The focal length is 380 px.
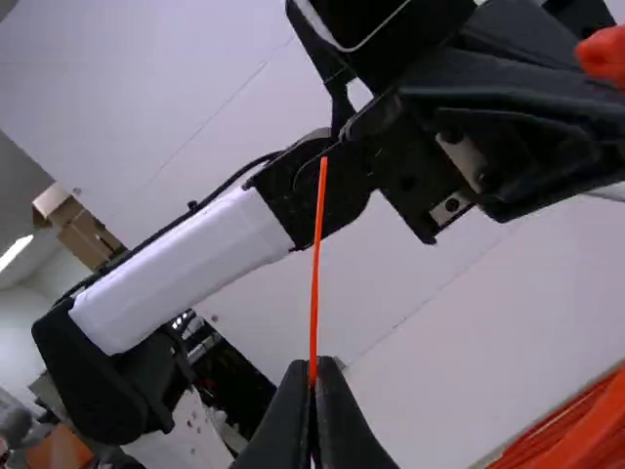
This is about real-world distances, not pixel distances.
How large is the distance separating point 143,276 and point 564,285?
0.631 m

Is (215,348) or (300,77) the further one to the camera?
(215,348)

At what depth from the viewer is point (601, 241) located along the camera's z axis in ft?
2.071

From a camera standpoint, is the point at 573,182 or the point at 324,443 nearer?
the point at 324,443

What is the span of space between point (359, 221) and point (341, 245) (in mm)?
66

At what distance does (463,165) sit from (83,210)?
10.299ft

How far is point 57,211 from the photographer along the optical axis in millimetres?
2766

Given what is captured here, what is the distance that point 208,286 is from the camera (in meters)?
0.270

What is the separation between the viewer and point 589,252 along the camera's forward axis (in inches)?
24.80

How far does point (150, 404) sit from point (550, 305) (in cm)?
59.1

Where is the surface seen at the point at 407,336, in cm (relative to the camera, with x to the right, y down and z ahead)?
(20.0, 20.8, 81.7)

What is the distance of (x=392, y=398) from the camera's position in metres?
0.706

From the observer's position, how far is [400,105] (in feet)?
0.443

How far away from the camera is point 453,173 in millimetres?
156

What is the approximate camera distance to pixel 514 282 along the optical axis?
0.704 m

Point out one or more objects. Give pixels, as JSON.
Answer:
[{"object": "strap", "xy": [317, 265]}]

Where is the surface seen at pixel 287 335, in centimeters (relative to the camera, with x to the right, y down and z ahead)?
(-6.0, 22.2, 88.1)

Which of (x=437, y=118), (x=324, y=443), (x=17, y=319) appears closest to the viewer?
(x=324, y=443)
